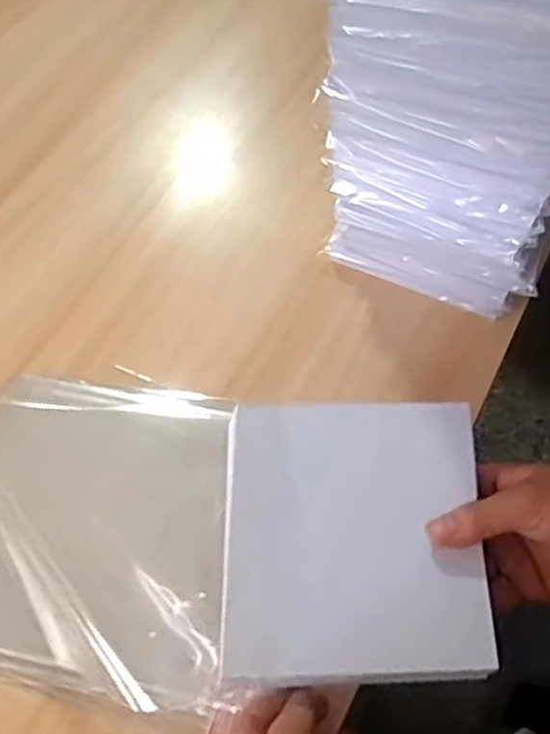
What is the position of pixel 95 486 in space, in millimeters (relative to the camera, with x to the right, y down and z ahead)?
(-142, 92, 623)

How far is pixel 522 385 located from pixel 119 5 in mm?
1024

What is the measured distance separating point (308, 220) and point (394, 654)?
361mm

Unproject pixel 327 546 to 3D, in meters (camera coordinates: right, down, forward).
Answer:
(0.033, 0.102, 0.440)

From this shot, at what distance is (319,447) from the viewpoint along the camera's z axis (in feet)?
1.494

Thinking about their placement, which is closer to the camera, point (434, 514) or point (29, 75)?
point (434, 514)

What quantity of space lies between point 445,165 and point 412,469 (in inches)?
7.52

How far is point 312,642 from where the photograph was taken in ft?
1.382

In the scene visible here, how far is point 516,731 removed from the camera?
0.569 m

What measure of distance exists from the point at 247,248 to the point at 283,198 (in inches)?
2.26

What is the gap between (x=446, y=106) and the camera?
0.376 meters

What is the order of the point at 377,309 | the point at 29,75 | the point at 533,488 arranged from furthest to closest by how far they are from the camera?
the point at 29,75 → the point at 377,309 → the point at 533,488

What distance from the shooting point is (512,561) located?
456 millimetres

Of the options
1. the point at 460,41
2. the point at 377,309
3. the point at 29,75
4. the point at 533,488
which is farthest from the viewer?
the point at 29,75

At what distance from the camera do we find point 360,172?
473 mm

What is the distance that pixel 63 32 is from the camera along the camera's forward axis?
2.646 ft

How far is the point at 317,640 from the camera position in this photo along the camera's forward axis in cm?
42.2

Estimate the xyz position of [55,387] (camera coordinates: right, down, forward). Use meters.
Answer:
(-0.172, 0.012, 0.599)

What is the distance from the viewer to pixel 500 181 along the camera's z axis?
414 mm

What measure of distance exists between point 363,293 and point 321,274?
0.046 metres

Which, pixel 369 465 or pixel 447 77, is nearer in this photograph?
pixel 447 77

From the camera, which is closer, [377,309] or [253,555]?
[253,555]

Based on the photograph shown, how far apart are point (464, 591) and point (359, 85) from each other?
30.1 centimetres
